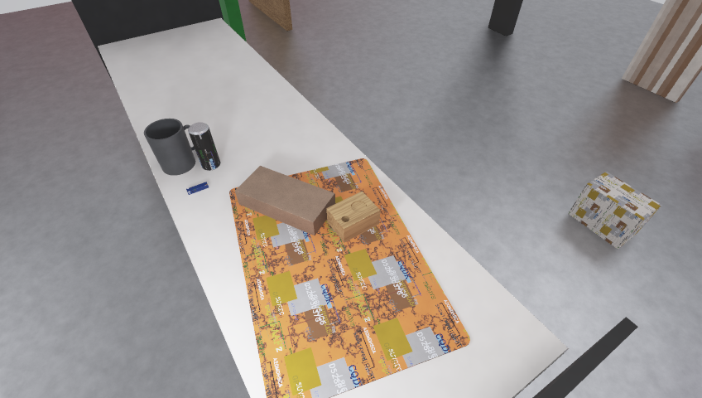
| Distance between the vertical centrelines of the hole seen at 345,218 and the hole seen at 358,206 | 5 cm |
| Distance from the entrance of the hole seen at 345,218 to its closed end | 2 cm |
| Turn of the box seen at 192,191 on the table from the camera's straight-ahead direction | 59° |
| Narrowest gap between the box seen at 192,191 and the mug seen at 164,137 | 8 cm |
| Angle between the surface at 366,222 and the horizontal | 89° |
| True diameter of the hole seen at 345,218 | 2 cm |
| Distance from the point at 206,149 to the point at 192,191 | 12 cm |
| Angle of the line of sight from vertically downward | 43° |
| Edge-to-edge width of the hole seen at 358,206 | 4 cm |
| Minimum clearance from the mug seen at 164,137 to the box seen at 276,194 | 21 cm |
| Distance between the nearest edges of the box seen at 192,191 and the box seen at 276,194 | 11 cm |
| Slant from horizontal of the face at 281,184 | 0° |
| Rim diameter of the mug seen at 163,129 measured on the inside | 9 cm |
